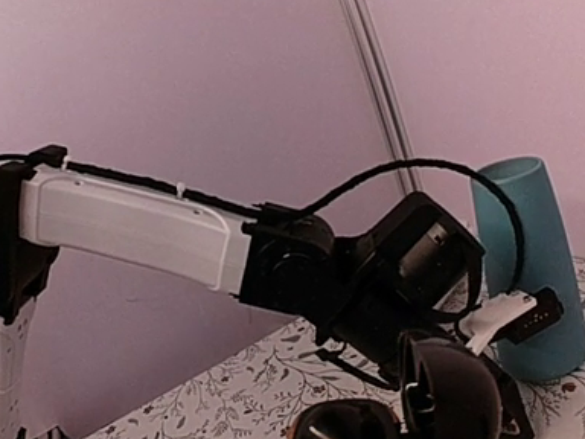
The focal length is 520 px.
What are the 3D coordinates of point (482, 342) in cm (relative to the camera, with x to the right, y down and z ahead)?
(14.7, 9.5, 37.7)

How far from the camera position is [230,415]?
24.18 inches

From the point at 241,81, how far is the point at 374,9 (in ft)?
0.85

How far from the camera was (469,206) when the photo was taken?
32.82 inches

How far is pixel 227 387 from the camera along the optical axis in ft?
2.23

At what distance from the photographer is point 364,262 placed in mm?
361

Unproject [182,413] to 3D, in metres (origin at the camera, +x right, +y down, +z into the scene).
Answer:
(-0.153, 0.258, 0.656)

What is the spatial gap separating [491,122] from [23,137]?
0.67 m

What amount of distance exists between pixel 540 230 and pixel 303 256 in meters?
0.22

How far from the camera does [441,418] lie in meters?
0.07

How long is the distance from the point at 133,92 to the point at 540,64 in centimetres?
56.6

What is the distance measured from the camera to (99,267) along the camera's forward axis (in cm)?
73.8

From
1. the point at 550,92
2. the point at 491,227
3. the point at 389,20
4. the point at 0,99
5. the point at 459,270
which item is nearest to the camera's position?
the point at 459,270

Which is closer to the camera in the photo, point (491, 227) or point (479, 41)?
point (491, 227)

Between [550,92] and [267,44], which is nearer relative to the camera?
[550,92]

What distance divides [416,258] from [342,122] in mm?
562

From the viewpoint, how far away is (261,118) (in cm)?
82.1

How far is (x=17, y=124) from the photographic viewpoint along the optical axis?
26.21 inches

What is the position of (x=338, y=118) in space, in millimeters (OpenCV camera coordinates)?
(78, -174, 880)

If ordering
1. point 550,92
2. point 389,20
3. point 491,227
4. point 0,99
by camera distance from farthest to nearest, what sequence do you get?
point 389,20, point 0,99, point 550,92, point 491,227

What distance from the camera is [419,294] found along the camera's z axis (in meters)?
0.36

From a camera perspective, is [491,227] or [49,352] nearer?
[491,227]

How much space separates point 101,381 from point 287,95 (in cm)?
54.5
